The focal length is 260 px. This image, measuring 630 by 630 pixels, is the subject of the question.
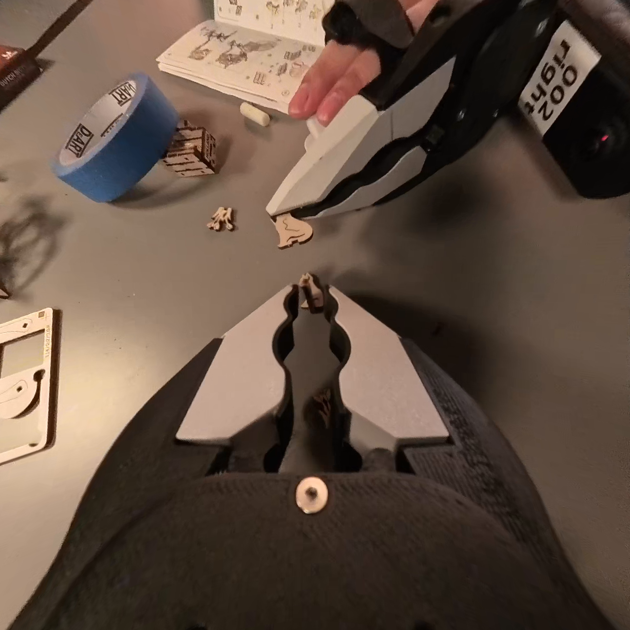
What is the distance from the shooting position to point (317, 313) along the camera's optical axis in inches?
6.29

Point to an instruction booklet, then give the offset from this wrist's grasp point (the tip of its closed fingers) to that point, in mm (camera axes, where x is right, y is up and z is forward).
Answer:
(238, 48), offset (-73, 238, 99)

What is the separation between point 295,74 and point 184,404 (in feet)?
0.919

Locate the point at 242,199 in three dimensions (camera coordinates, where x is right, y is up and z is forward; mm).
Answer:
(-54, 86, 198)

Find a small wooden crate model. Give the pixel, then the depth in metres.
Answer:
[192, 155], 0.183 metres

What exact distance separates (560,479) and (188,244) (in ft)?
0.811

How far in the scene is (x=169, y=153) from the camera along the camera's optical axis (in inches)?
7.40

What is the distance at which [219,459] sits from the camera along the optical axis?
0.060m

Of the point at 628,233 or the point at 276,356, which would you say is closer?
the point at 276,356

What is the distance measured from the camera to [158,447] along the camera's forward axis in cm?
6.2

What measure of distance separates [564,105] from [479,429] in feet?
0.556

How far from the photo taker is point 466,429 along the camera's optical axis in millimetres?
66

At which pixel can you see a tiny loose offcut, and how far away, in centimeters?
(222, 219), 19.0 centimeters

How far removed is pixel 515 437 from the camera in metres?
0.127

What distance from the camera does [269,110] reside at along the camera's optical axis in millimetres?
229

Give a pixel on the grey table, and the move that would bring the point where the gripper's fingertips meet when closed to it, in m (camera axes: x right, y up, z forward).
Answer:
(143, 279), offset (-0.119, 0.009, 0.032)

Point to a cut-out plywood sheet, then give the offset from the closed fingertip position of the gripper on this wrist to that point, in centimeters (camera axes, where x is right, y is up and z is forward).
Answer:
(23,382), offset (-18.1, -5.7, 1.2)

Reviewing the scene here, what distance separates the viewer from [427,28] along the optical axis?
102 millimetres

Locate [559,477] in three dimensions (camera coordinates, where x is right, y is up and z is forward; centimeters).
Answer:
(11.1, -7.3, 11.9)

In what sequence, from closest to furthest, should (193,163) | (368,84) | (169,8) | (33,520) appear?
(368,84) < (33,520) < (193,163) < (169,8)

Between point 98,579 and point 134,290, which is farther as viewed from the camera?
point 134,290
